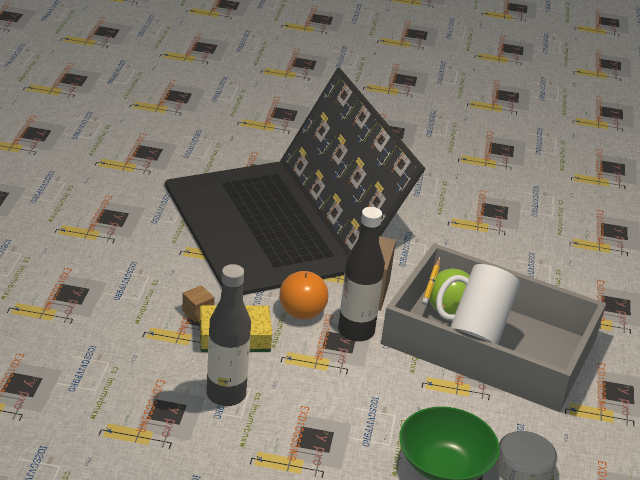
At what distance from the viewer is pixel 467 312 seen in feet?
6.392

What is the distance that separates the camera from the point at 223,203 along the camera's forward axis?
228.1 centimetres

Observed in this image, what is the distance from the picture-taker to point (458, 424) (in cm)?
185.5

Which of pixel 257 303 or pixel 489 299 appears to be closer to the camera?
pixel 489 299

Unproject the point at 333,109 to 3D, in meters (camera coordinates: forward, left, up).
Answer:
(2.315, -0.025, 0.238)

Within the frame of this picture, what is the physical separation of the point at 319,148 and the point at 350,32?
0.647 meters

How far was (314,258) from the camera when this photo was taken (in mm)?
2173

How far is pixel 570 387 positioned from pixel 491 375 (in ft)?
0.403

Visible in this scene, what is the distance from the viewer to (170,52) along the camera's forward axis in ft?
8.988

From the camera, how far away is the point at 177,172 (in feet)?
7.776

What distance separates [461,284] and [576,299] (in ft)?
0.615

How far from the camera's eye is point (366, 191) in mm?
2185

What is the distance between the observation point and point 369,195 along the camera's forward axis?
85.67 inches

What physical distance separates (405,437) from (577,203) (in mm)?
772

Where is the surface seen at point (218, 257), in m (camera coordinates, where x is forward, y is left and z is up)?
(2.152, 0.172, -0.030)

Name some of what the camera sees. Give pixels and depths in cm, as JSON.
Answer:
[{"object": "bottle", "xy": [363, 281], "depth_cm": 195.4}, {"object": "can", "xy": [526, 457], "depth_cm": 180.2}]

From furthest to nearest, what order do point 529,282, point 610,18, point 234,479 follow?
point 610,18, point 529,282, point 234,479

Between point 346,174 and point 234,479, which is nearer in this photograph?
point 234,479
